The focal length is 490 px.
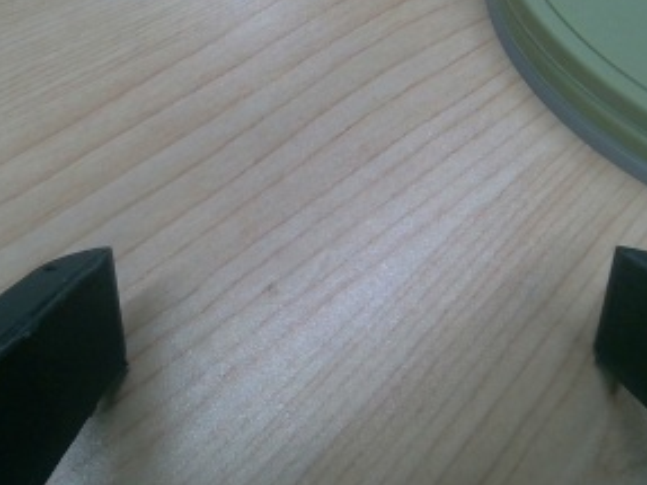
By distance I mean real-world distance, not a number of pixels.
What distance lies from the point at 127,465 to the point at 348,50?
11.0 cm

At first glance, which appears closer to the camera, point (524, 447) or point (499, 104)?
point (524, 447)

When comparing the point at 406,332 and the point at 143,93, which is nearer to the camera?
the point at 406,332

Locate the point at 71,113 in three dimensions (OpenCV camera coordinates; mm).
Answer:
(-63, -32, 120)

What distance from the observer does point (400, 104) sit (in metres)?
0.124

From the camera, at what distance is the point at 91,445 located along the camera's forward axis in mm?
88

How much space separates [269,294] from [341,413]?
0.090 ft

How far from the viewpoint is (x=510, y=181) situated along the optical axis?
0.376 feet

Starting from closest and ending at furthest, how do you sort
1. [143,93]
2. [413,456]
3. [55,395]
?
[55,395], [413,456], [143,93]

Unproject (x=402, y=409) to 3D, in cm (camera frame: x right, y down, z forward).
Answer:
(1.5, 3.1, 9.2)

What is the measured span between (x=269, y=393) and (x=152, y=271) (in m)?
0.036

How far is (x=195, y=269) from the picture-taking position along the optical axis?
0.103 m

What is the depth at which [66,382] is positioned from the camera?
0.223 feet

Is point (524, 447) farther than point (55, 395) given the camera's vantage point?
Yes

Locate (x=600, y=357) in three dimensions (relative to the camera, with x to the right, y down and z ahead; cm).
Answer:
(5.4, 2.2, 9.6)

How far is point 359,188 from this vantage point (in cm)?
11.3

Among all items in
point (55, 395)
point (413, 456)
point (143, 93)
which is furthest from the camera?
point (143, 93)

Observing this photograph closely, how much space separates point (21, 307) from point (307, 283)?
0.176ft

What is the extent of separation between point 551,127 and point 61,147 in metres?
0.120

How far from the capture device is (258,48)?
0.131 meters

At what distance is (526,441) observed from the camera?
0.091 meters

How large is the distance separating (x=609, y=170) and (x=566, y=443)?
6.4 centimetres

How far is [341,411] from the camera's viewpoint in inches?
3.61
